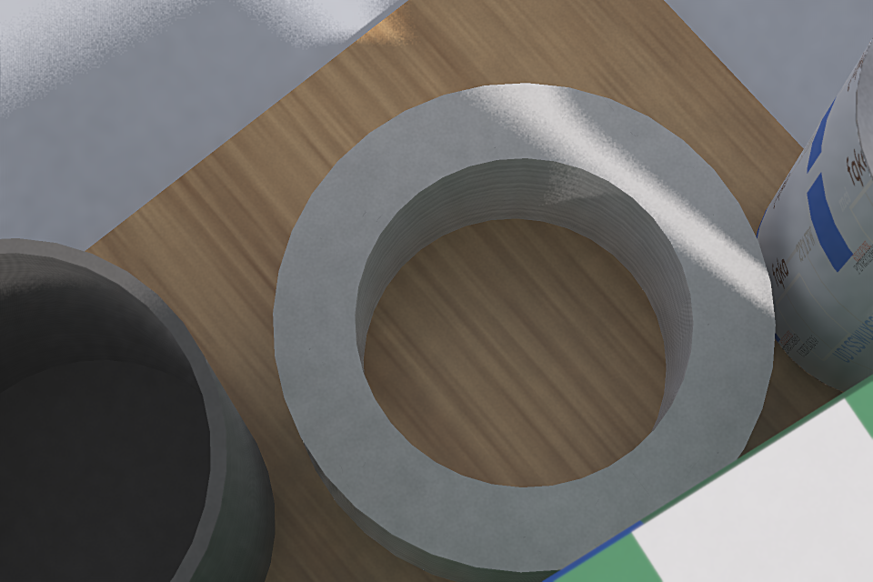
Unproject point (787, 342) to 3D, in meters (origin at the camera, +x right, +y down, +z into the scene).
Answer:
(0.086, 0.013, 0.430)

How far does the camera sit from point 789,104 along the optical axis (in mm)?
460

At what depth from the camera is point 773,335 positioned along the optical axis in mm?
393

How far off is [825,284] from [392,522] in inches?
4.24

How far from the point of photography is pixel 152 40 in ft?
1.52

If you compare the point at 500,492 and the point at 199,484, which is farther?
the point at 199,484

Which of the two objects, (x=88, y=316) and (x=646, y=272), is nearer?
(x=88, y=316)

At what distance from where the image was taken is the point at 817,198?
1.205 feet

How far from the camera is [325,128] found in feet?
1.50

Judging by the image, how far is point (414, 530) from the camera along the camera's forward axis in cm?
38.2

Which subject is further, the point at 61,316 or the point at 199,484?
the point at 199,484

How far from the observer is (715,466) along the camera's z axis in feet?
1.26

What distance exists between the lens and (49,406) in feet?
1.42

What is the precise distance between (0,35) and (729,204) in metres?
0.20

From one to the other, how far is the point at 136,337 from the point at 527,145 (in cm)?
10.0

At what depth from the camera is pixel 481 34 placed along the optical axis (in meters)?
0.46

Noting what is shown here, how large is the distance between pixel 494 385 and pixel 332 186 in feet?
0.23

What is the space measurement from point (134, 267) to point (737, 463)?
0.24m

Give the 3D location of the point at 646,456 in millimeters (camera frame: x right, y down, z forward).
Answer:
(46, 37, 386)

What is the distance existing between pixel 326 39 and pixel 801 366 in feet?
0.49

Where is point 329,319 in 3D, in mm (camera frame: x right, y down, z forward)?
(-24, 6, 393)
